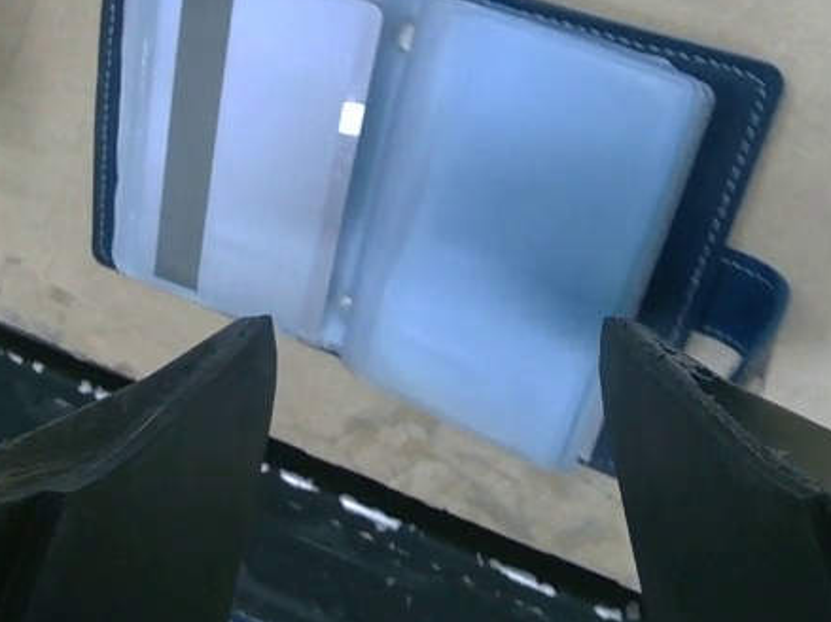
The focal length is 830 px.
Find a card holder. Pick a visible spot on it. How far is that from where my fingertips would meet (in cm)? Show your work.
Where the fingertips would meet: at (434, 346), depth ≈ 14.8 cm
Card holder: at (426, 165), depth ≈ 18.2 cm
Forward = object depth − fingertip depth = 18.2 − 14.8 = 3.4 cm
Right of the fingertips ≈ -0.2 cm
Down from the fingertips ≈ -3.4 cm
Total distance = √(forward² + right² + down²) = √(3.4² + (-0.2)² + (-3.4)²) = 4.8 cm
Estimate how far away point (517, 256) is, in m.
0.178
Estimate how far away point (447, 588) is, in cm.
22.9
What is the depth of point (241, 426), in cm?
11.8
